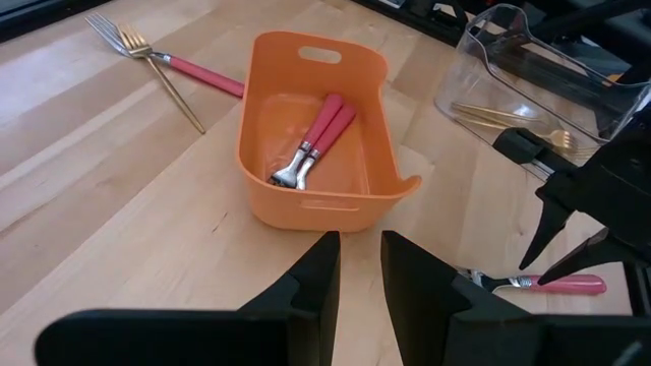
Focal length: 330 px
Question: How should I move, left or right, to get my gripper in line with the pink-handled fork near <209, 75>?
Answer: left

Question: How far past the fingertips, in the pointing direction, is the pink-handled fork near <209, 75>?
Answer: 30.4cm

Question: What lateral and vertical jog brings the TCP onto the line toward the gold fork near <176, 96>?
Answer: 17.8cm to the left; 2.6cm up

Question: Report the distance the gold fork near <176, 96> lies ahead of the fingertips along the gripper's heading.
Answer: 27.4cm

Question: Does the hand have to go higher or lower in its camera image to point at the pink-handled fork near <209, 75>?
Answer: up

